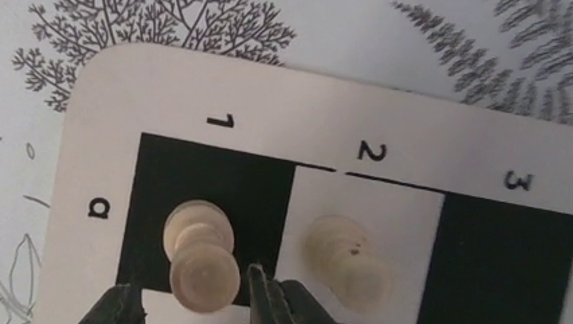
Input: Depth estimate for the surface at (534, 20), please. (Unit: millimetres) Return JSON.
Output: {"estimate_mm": 147}
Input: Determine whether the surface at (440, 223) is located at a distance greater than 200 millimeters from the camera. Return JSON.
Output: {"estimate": false}
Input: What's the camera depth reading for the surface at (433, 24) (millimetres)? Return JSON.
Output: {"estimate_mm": 142}
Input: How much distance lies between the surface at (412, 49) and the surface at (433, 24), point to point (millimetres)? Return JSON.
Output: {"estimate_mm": 8}
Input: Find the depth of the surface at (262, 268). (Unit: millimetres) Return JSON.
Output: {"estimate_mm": 142}
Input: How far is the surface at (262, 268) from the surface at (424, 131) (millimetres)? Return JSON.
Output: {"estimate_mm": 51}
